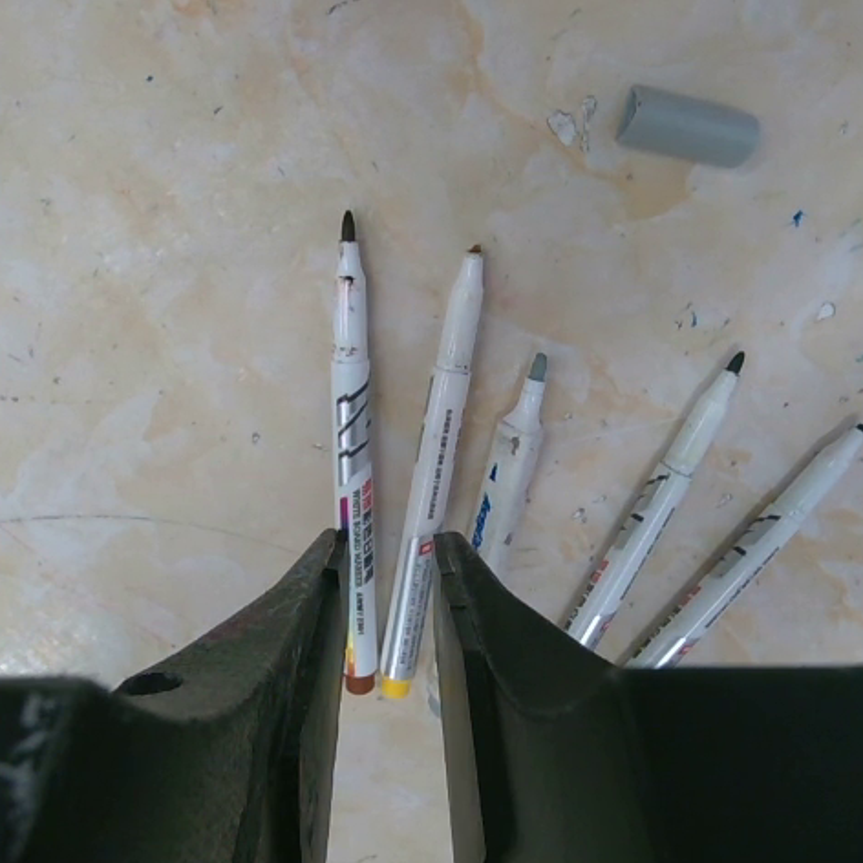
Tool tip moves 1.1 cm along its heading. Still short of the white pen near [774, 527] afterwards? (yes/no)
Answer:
Yes.
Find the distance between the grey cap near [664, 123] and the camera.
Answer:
16.1 cm.
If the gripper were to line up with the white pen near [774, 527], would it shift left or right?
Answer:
Right.
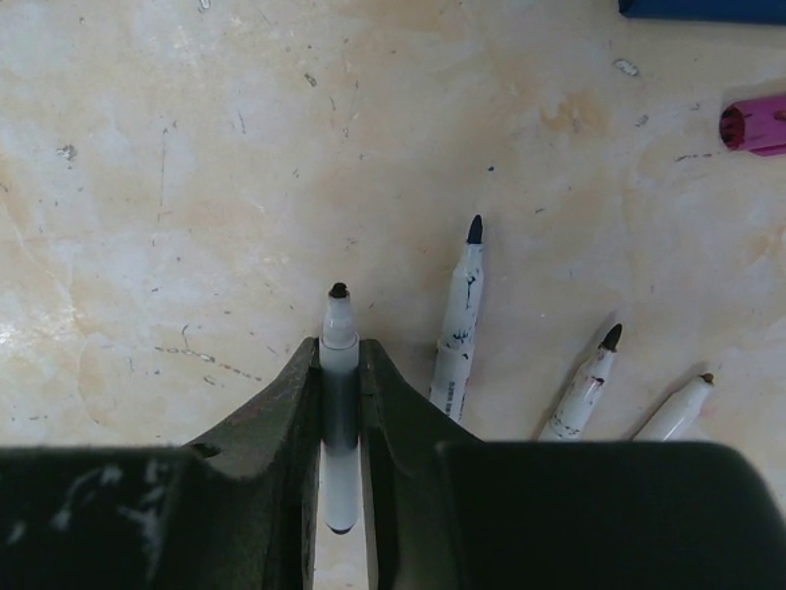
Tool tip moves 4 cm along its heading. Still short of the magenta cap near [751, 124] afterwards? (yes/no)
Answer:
No.
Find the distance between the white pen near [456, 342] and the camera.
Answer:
13.9 cm.
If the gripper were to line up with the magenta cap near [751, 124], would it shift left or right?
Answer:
Right.
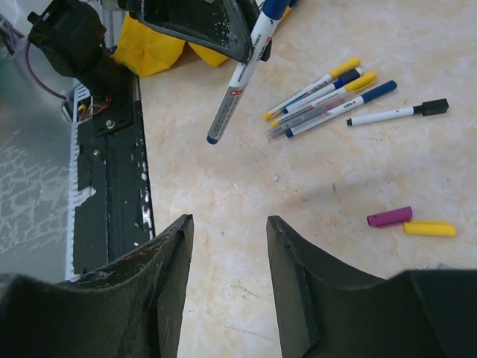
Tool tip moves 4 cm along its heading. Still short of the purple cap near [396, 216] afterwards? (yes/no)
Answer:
Yes.
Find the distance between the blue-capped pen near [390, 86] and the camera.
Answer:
34.3 cm.
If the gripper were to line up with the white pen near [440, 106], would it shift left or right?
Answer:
Right.
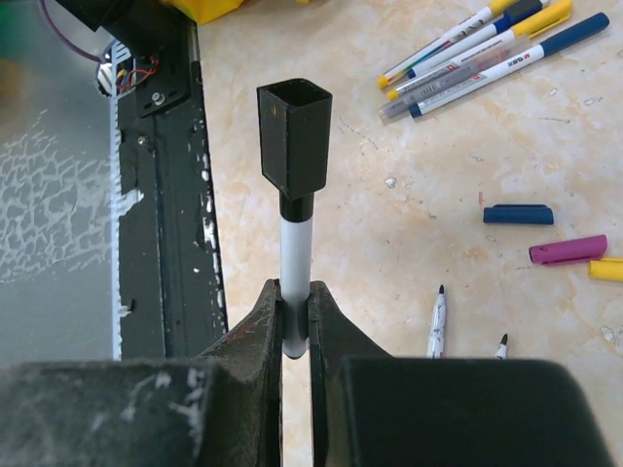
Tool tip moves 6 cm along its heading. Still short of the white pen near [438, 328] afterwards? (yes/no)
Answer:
No.
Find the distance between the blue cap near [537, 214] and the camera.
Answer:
24.6 cm.
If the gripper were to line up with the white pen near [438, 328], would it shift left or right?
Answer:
Right.
